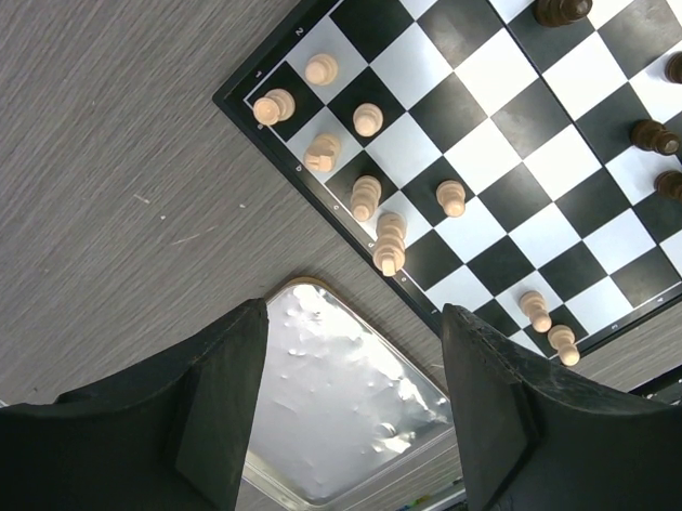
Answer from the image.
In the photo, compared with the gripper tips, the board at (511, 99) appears higher.
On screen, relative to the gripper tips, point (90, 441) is lower.
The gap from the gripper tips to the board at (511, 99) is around 16.4 centimeters.
